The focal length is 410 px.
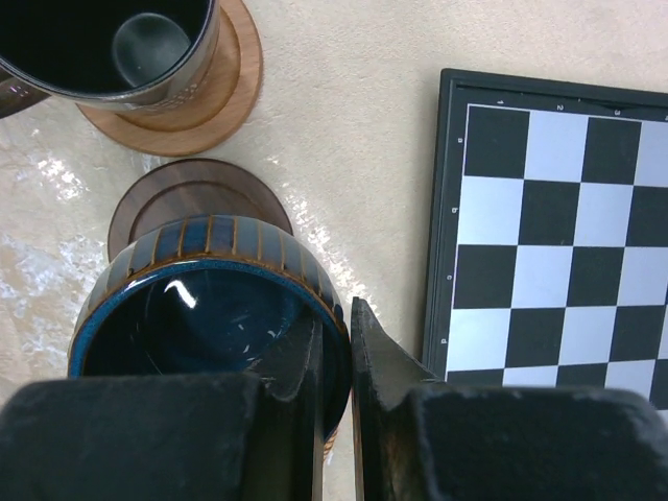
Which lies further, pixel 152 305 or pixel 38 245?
pixel 38 245

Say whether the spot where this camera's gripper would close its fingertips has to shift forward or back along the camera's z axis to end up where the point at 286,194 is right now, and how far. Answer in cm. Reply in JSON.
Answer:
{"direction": "forward", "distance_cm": 6.5}

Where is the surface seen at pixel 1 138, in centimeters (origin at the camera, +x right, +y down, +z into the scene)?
(-15.5, -5.4, 18.5)

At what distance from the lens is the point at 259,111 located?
0.205 m

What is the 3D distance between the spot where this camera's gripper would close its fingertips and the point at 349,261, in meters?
0.079

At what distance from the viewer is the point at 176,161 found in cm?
19.7

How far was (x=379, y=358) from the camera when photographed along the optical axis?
3.46 inches

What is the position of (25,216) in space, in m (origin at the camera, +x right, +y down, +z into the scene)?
(-0.150, -0.019, 0.192)

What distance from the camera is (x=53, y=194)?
0.633 ft

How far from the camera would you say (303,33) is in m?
0.204

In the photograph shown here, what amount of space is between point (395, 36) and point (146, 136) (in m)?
0.135

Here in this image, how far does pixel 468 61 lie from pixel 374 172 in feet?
0.263

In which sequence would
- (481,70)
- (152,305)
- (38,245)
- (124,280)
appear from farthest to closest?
(481,70)
(38,245)
(152,305)
(124,280)

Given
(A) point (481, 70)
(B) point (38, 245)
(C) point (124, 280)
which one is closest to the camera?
(C) point (124, 280)

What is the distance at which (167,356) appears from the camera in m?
0.147

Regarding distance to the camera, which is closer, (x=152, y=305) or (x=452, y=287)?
(x=152, y=305)

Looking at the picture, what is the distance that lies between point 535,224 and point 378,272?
9.0 centimetres

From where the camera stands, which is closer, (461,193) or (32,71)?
(32,71)

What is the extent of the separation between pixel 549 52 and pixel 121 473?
275 millimetres

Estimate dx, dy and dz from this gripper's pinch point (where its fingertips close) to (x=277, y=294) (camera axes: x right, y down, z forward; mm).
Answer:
(-23, -4, 4)

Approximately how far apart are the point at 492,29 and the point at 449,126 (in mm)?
69

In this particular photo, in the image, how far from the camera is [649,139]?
22.9 cm

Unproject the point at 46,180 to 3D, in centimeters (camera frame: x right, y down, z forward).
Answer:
(-14.0, -3.6, 19.1)

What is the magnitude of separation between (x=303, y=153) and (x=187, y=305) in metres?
0.102

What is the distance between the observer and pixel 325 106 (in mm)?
211

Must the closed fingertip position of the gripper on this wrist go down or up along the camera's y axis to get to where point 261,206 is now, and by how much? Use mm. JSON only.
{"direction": "up", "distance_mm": 43}

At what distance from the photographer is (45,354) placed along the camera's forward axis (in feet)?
0.668
